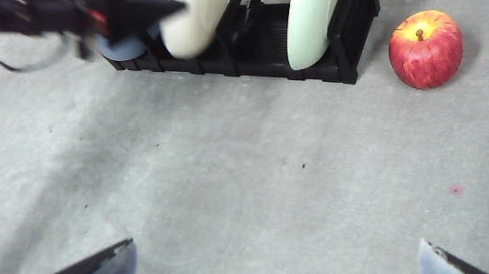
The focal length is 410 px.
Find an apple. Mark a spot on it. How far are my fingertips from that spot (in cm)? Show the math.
Where the fingertips would meet: at (287, 249), depth ~ 13.4 cm
Apple: at (427, 40), depth ~ 40.0 cm
Ahead = object depth - fingertip depth = 40.0 - 13.4 = 26.6 cm
Right of the fingertips ~ 13.6 cm
Down from the fingertips ~ -15.2 cm
Straight-line distance = sqrt(ahead**2 + right**2 + down**2) = sqrt(26.6**2 + 13.6**2 + (-15.2)**2) = 33.5 cm
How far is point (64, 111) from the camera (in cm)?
65.9
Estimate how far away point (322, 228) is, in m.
0.41
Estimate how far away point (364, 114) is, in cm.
46.0
